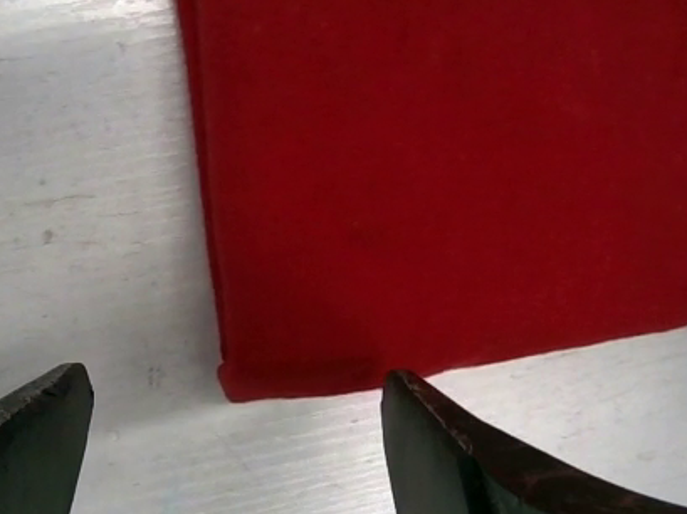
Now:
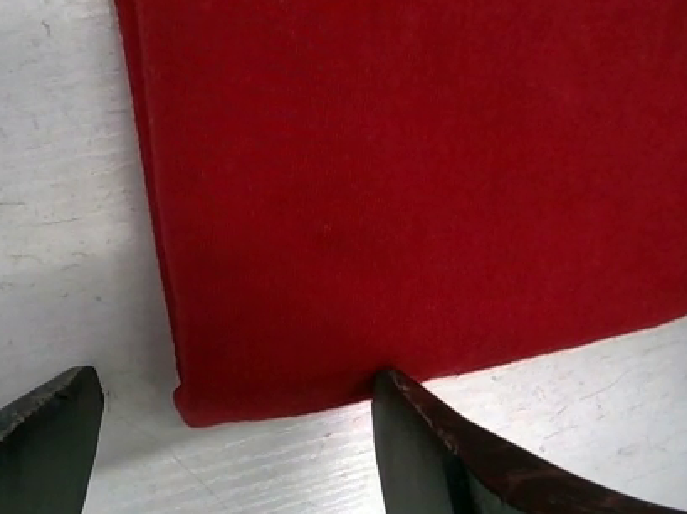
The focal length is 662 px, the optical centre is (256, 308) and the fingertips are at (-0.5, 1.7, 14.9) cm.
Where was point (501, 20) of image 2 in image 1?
[516, 45]
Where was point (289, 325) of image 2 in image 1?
[323, 314]
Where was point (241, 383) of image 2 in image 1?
[278, 366]
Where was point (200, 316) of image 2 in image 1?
[245, 301]
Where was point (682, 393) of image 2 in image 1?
out of view
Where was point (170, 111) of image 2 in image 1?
[223, 120]
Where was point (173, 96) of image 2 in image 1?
[226, 107]
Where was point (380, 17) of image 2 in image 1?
[408, 43]
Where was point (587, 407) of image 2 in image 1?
[605, 410]
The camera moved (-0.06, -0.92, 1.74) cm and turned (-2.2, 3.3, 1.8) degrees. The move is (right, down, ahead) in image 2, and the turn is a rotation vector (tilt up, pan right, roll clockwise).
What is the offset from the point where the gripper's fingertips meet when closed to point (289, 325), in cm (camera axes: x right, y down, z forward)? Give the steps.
Same point in image 1: (323, 314)
Lens distortion: small
Corrected for the turn = (323, 314) rotated by (2.2, -3.3, -1.8) degrees = (284, 287)
Parallax in y = 287 - 325 = -38 px
Pixels from centre = 287 - 308 = -21 px
Depth = (focal length · move down - pixels from centre · move ahead) / parallax = (662 · (-0.92) - (-21) · 1.74) / (-38) = (-609.04 - (-36.54)) / (-38) = -572.5 / (-38) = 15.1 cm
Right of the camera = (x - centre x) · depth / focal length = (289 - 256) · 15.1 / 662 = 0.8 cm
Down from the camera = (y - centre y) · depth / focal length = (325 - 308) · 15.1 / 662 = 0.4 cm
From the fingertips = (right, down, depth) - fingertips = (0.8, 0.4, 15.1) - (-0.5, 1.7, 14.9) = (1.3, -1.3, 0.2) cm
Between the fingers? maybe
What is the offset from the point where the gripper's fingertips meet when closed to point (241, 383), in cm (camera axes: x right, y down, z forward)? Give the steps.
Same point in image 1: (278, 366)
Lens distortion: small
Corrected for the turn = (278, 366) rotated by (2.2, -3.3, -1.8) degrees = (241, 340)
Parallax in y = 340 - 383 = -43 px
Pixels from centre = 340 - 308 = 32 px
Depth = (focal length · move down - pixels from centre · move ahead) / parallax = (662 · (-0.92) - 32 · 1.74) / (-43) = (-609.04 - 55.68) / (-43) = -664.72 / (-43) = 15.5 cm
Right of the camera = (x - centre x) · depth / focal length = (241 - 256) · 15.5 / 662 = -0.4 cm
Down from the camera = (y - centre y) · depth / focal length = (383 - 308) · 15.5 / 662 = 1.8 cm
From the fingertips = (right, down, depth) - fingertips = (-0.4, 1.8, 15.5) - (-0.5, 1.7, 14.9) = (0.1, 0.1, 0.6) cm
Between the fingers? yes
